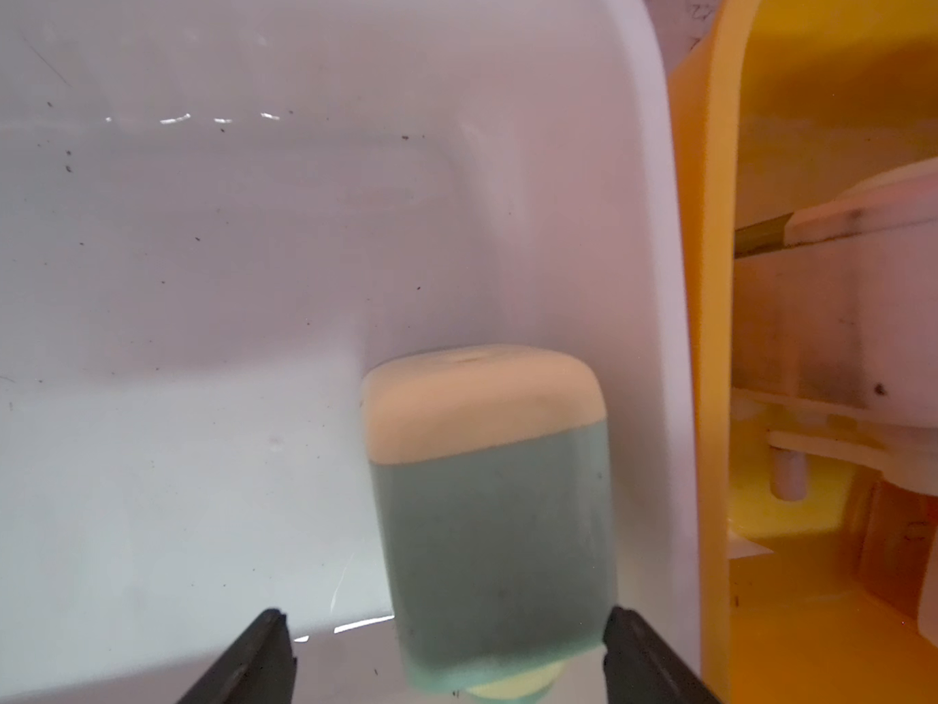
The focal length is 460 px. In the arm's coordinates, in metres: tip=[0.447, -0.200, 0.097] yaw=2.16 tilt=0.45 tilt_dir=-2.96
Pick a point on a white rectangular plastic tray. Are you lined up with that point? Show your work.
White rectangular plastic tray: pixel (195, 176)
Where the gripper would land: (453, 623)
Offset right in the picture ≈ -0.070 m
Offset up in the picture ≈ 0.106 m
Picture right, in the arm's axes = (cos(yaw), sin(yaw)) = (cos(2.16), sin(2.16)) = (-0.556, 0.831)
Picture up, in the arm's axes = (-sin(yaw), cos(yaw)) = (-0.831, -0.556)
Move = offset right × picture right + offset up × picture up = -0.070 × (-0.556, 0.831) + 0.106 × (-0.831, -0.556) = (-0.049, -0.117) m
Goal = tip + move = (0.447, -0.200) + (-0.049, -0.117) = (0.398, -0.317) m
Distance to move = √((-0.049)² + (-0.117)²) = 0.127 m
Lined up (within 0.02 m)? 0.127 ≥ 0.02, so no
